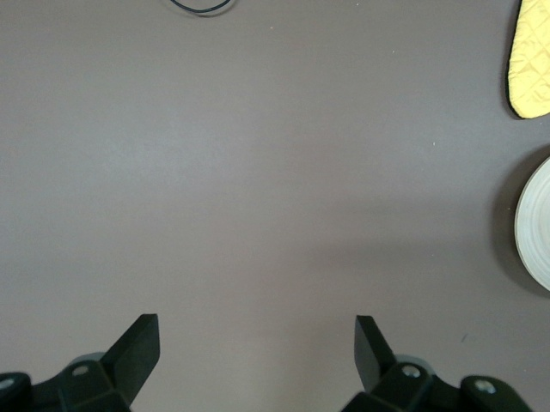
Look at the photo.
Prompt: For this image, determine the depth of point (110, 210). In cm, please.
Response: 62

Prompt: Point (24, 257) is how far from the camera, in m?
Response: 0.63

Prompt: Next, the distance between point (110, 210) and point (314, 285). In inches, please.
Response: 16

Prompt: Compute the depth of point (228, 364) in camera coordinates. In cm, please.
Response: 65

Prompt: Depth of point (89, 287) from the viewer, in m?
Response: 0.63

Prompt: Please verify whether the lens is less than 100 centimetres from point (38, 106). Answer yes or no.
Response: yes

